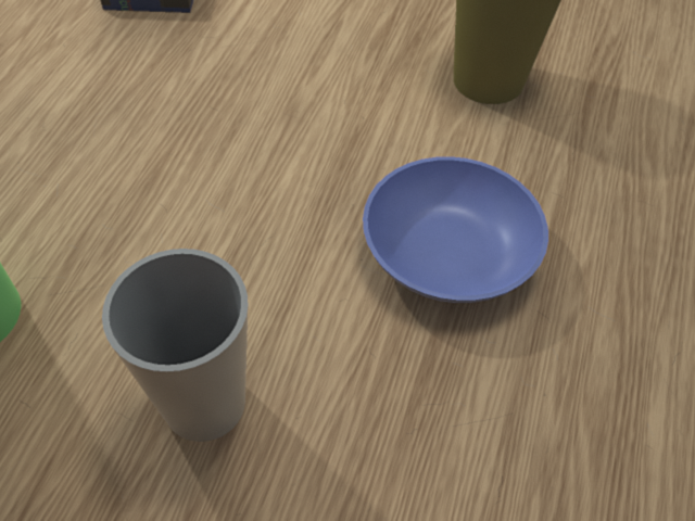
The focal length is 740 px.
distance from camera to the bowl at pixel (455, 229)?
(A) 482 mm
(B) 108 mm
(C) 228 mm

A

depth of the spot at pixel (351, 163)
(A) 893 mm
(B) 1535 mm
(C) 2637 mm
(D) 520 mm

D

Report the depth value at the cup at pixel (181, 328).
(A) 692 mm
(B) 2207 mm
(C) 1235 mm
(D) 387 mm

D

Estimate the distance between the camera and the spot at pixel (446, 33).
(A) 2858 mm
(B) 1318 mm
(C) 608 mm
(D) 6194 mm

C

